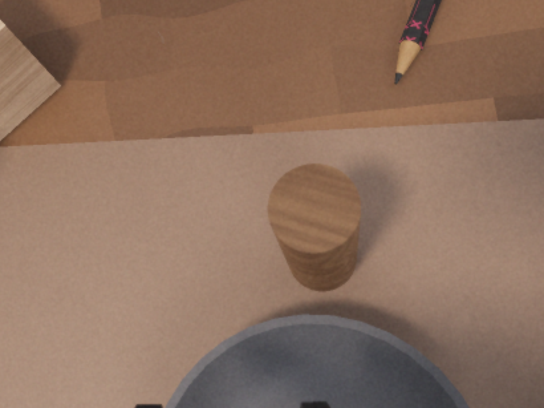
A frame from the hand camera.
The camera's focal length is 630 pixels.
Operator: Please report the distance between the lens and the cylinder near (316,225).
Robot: The camera is 17.2 cm from the cylinder near (316,225).
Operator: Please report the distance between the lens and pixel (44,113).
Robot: The camera is 27.2 cm from pixel (44,113).
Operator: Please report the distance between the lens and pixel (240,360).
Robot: The camera is 21.2 cm from pixel (240,360).
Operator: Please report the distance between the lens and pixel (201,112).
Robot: The camera is 26.4 cm from pixel (201,112).
